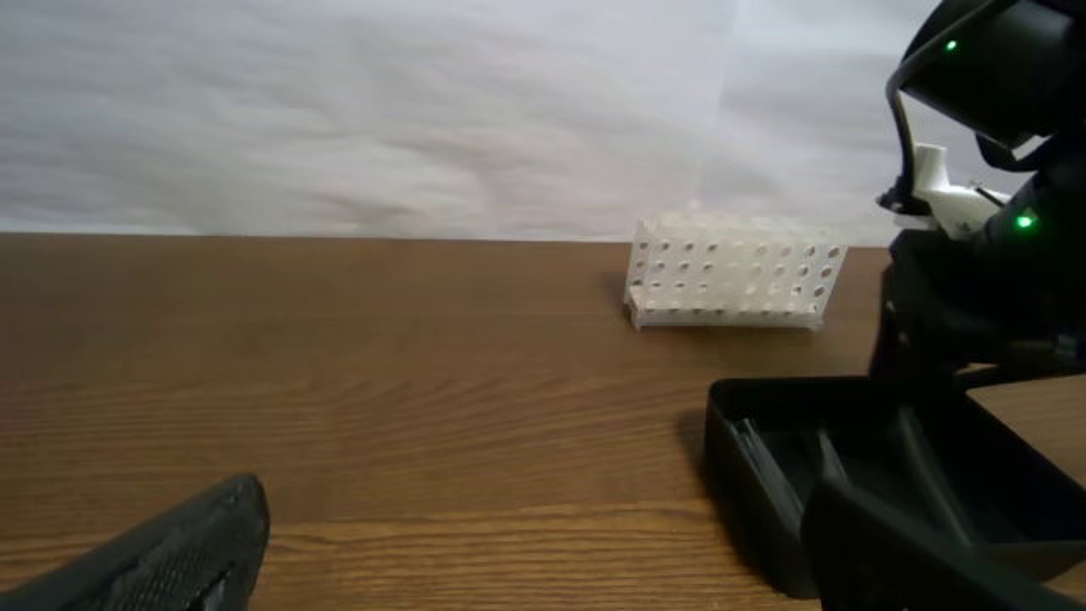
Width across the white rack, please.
~9.8cm
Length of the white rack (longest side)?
~19.1cm
